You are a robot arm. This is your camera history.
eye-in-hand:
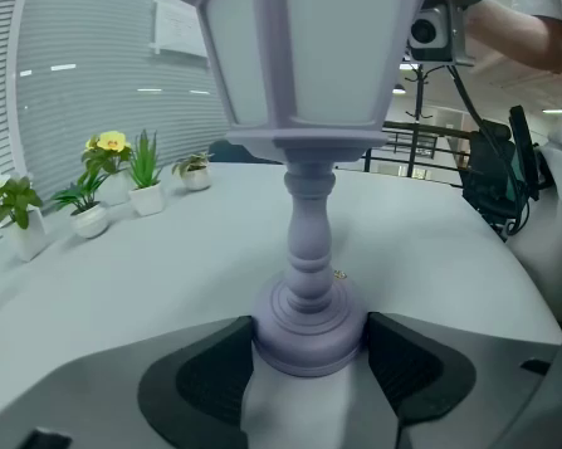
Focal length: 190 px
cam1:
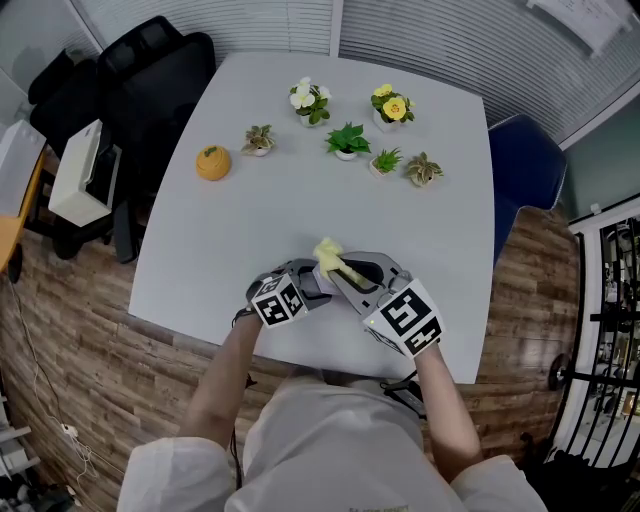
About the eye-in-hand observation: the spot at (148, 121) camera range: 66.9 centimetres
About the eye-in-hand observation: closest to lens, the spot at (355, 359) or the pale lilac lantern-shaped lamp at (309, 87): the pale lilac lantern-shaped lamp at (309, 87)
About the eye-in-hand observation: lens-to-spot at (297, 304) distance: 6.5 centimetres
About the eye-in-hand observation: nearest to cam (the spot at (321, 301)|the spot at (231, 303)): the spot at (321, 301)
